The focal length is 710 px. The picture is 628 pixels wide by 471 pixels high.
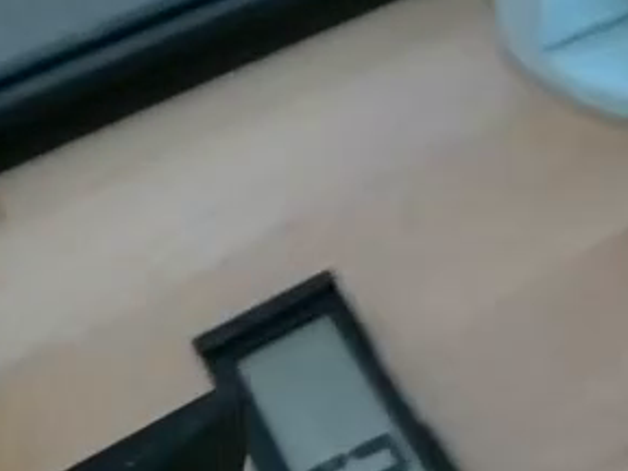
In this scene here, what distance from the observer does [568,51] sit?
192 millimetres

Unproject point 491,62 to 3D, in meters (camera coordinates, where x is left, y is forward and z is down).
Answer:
(-0.053, 0.208, -0.051)

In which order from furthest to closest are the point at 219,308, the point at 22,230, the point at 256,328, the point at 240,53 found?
the point at 240,53 > the point at 22,230 > the point at 219,308 > the point at 256,328

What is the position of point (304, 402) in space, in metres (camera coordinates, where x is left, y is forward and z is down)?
(0.002, 0.137, 0.033)

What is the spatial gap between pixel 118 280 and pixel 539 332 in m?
0.102

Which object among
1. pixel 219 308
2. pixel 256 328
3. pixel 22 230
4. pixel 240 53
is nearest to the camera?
pixel 256 328

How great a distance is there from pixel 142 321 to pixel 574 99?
12.7cm

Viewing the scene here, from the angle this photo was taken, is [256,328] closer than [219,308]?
Yes

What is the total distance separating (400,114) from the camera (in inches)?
7.88

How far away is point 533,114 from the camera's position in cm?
19.3

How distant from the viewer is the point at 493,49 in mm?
211

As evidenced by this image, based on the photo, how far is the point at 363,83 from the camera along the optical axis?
21.0 centimetres

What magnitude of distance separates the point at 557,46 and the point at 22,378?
160 mm

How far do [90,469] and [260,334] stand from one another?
0.241 ft

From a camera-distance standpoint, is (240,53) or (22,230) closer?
(22,230)

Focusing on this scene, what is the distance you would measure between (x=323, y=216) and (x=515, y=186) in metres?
0.050

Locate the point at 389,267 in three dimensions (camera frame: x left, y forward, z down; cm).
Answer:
(-1.8, 17.0, 0.8)

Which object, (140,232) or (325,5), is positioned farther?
(325,5)

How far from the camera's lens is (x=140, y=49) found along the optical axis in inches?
8.25

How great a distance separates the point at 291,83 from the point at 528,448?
127mm

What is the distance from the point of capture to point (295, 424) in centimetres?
13.5

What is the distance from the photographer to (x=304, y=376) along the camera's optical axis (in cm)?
14.1

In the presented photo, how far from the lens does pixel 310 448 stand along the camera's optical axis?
0.430 ft
